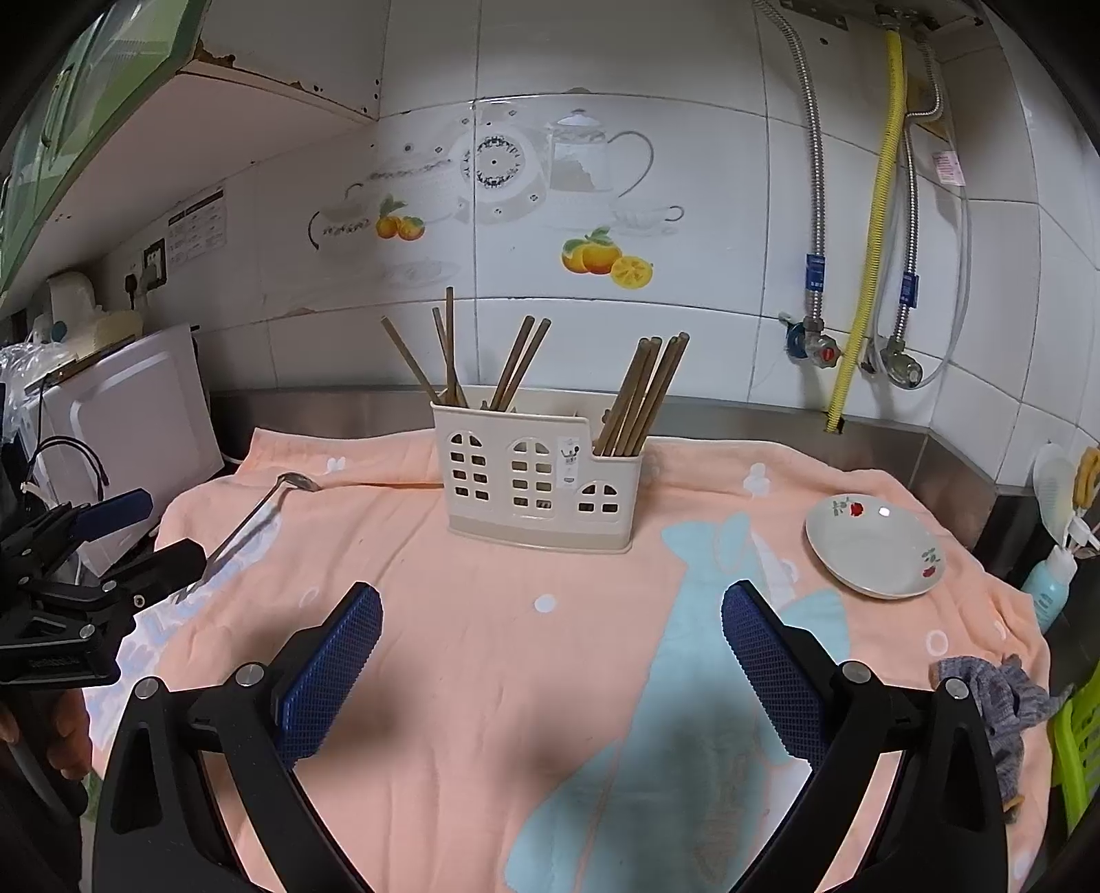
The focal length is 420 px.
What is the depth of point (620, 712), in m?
0.256
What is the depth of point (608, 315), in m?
0.448
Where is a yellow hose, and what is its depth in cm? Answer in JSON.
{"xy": [868, 268], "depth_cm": 33.4}
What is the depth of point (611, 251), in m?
0.413
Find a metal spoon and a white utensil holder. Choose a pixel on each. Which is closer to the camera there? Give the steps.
Metal spoon: pixel (295, 479), depth ≈ 46.1 cm
White utensil holder: pixel (524, 479), depth ≈ 38.3 cm
Compare the depths: 38.3 < 46.1
Answer: white utensil holder
